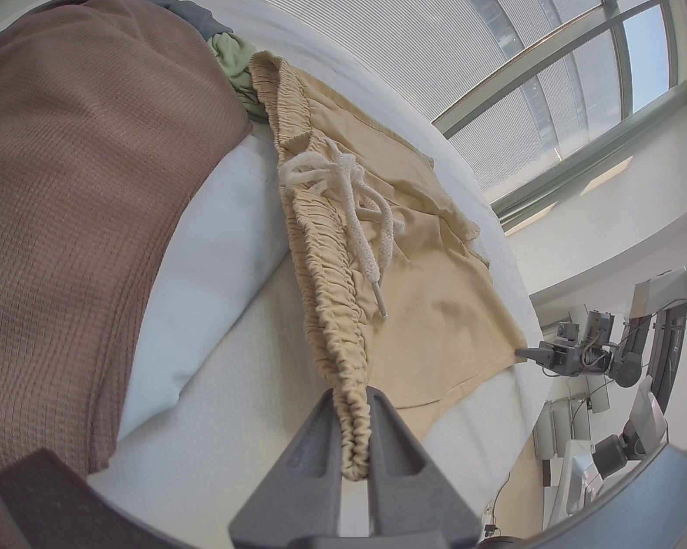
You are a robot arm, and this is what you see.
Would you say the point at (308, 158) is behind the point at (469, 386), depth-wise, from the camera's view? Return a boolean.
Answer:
False
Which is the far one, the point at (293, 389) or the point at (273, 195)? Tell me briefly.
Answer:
the point at (273, 195)
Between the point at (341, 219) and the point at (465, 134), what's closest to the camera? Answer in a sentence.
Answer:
The point at (341, 219) is closest.
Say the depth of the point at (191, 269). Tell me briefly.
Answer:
Depth: 0.102 meters.
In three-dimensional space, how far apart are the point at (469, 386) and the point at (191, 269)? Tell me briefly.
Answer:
Close to 0.281 meters.
